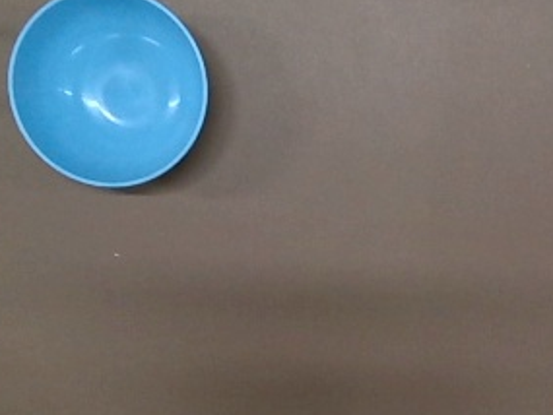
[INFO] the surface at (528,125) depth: 55.4 centimeters
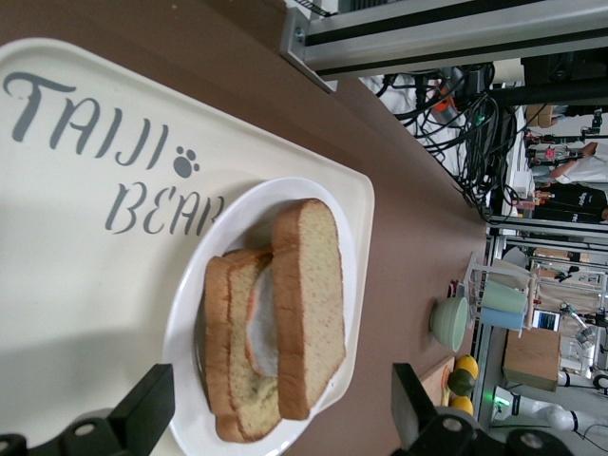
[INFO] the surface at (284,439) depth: 31.3 centimeters
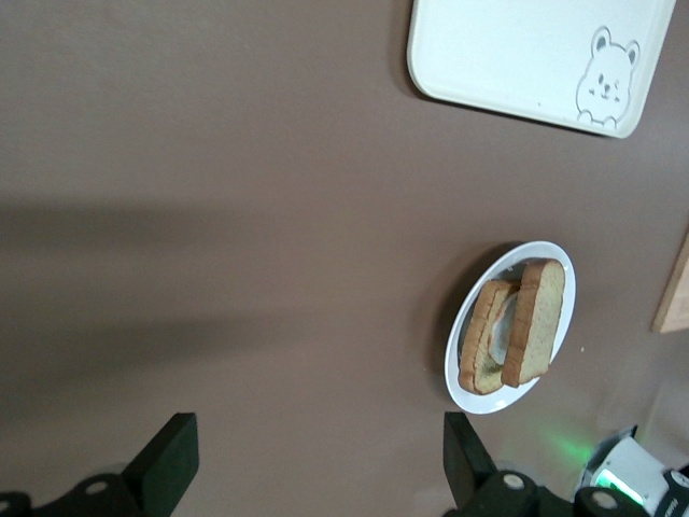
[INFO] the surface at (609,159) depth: 54.4 centimeters
